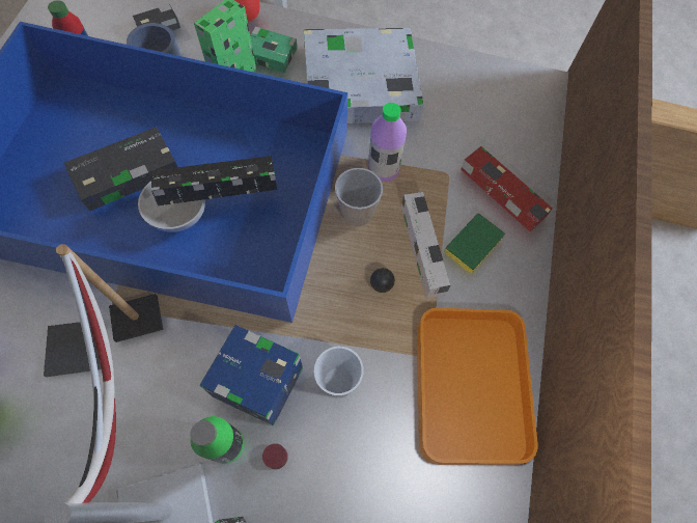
How far away from the viewer does the box at [118, 168] sit in millimetres? Leave out the unit. 975
Quick one: depth of the spot at [64, 125] in millimetres? Leave out the unit. 1058
Please report the distance between the lens and the cup at [358, 195]. Give it in millimetres. Leave out the unit. 994
Compare the spot at [267, 169] with the spot at [161, 34]: which one is closer to the camera? spot at [267, 169]
Compute the depth of the spot at [257, 203] in camera coordinates. Give it in millimetres. Leave out the unit. 996
How far does the camera sit from the spot at [29, 191] in millimetres? Leave out the unit. 997
Estimate how far from the lens the spot at [156, 99] is. Give it in millimetres. Leave out the unit. 1089
